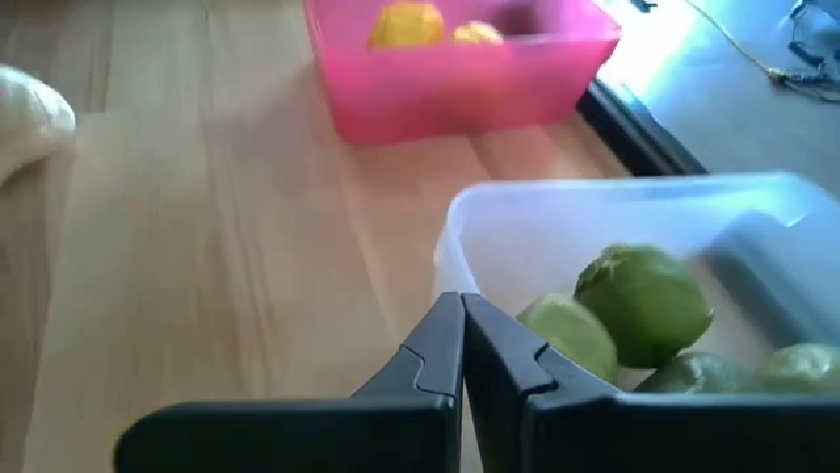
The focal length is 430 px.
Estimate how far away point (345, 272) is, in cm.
20.7
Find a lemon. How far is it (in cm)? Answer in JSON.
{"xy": [410, 25], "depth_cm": 27.0}
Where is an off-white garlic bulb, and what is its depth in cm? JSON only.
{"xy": [36, 112], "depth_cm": 20.6}
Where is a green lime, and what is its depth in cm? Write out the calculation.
Pixel: (637, 289)
Edge pixels: (608, 247), (678, 351)
Apparent span = √((678 - 608)² + (351 - 247)²) = 125 px
Real span ≈ 4.7 cm
Depth = focal length × real span / apparent span = 430 × 4.7 / 125 = 16.2 cm
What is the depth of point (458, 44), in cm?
22.0
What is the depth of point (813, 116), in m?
2.039
